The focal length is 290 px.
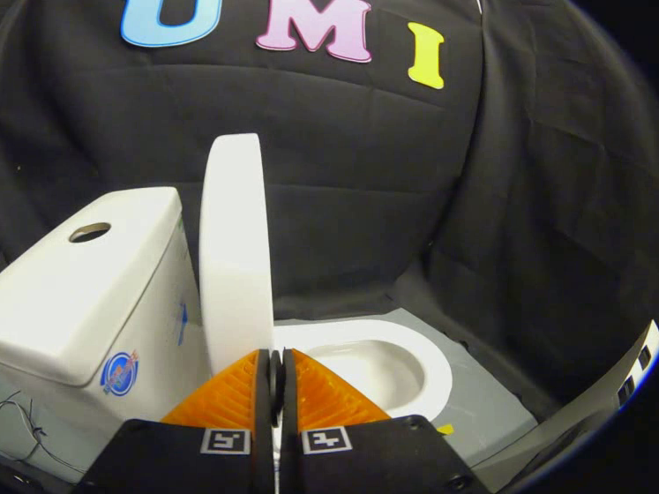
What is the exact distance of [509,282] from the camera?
1.036 m

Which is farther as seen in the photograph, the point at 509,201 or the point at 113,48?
the point at 509,201

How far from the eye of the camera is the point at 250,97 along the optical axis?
0.693m

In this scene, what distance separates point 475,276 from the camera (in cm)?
118.2

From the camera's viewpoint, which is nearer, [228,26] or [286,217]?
[228,26]

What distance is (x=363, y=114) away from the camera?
850 mm

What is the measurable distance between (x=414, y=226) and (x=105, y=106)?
1.236 meters

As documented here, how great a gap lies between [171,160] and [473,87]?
48.53 inches

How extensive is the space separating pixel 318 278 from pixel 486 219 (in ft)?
2.547

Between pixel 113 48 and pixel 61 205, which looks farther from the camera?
pixel 61 205

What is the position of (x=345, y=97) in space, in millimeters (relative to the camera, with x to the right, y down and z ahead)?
(71, -533, 797)

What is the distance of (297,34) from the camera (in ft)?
2.092

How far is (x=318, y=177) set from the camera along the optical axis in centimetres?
91.5

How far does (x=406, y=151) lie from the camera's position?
0.987m

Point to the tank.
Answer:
[82,288]

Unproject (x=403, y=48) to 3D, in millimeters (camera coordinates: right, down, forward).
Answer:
(311, -790, 772)

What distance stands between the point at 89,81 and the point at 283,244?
90.8cm

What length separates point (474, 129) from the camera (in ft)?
3.487
